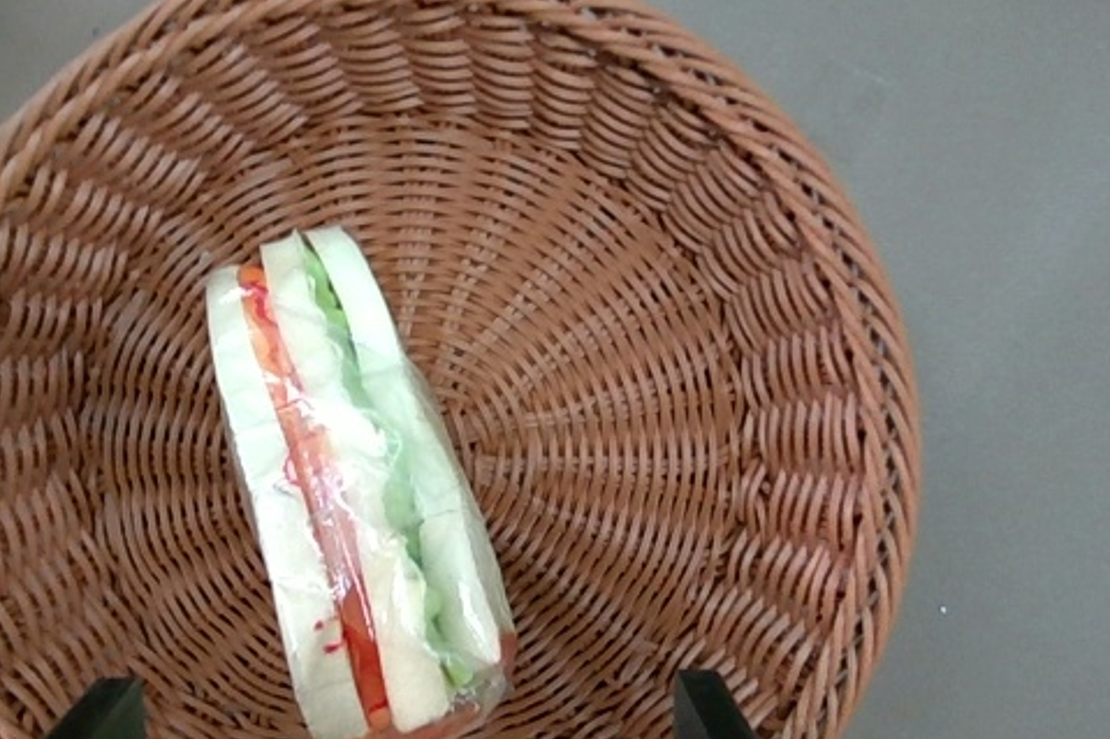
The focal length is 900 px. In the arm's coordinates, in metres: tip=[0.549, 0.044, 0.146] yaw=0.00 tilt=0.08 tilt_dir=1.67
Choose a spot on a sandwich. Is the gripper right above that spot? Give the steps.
Sandwich: at (348, 508)
Spot straight below the gripper: (416, 582)
Error right in the picture ≈ -0.017 m
Error up in the picture ≈ 0.013 m
Picture right, in the arm's axes = (cos(yaw), sin(yaw)) = (cos(0.00), sin(0.00)) = (1.000, 0.000)
Picture up, in the arm's axes = (-sin(yaw), cos(yaw)) = (0.000, 1.000)
Move = error right · picture right + error up · picture up = -0.017 · (1.000, 0.000) + 0.013 · (0.000, 1.000) = (-0.017, 0.013) m
Goal = tip + move = (0.549, 0.044) + (-0.017, 0.013) = (0.532, 0.057) m
Length of the move = √((-0.017)² + 0.013²) = 0.021 m
Lined up (within 0.02 m)? 0.021 ≥ 0.02, so no
